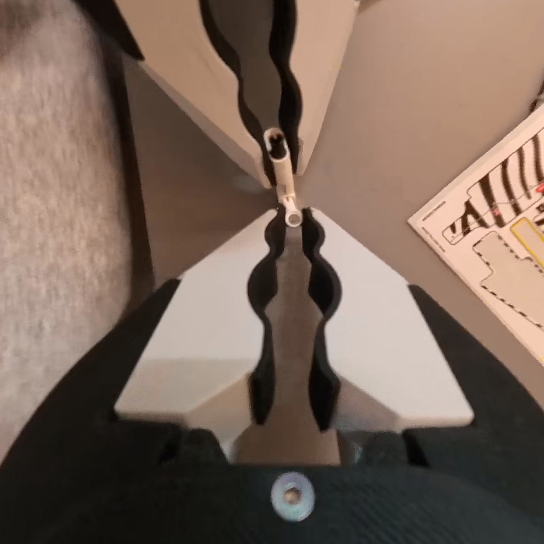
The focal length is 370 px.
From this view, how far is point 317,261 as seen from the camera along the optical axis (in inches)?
4.06

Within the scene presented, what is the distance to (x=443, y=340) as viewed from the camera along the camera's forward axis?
0.077 m

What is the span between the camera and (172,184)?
0.178 m

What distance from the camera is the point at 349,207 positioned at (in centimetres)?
16.8

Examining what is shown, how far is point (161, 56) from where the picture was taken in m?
0.095

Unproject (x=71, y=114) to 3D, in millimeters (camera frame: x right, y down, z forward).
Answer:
(-83, -67, 155)

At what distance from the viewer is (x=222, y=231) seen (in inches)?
7.15

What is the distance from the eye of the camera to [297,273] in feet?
0.597

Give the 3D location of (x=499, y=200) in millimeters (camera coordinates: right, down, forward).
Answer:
(100, -32, 154)

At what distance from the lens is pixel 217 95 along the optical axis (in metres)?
0.106

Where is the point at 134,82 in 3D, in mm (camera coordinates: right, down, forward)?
(-62, -87, 165)

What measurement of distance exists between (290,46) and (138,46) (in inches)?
1.62

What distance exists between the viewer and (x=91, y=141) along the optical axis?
0.162m

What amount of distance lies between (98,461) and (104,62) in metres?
0.167
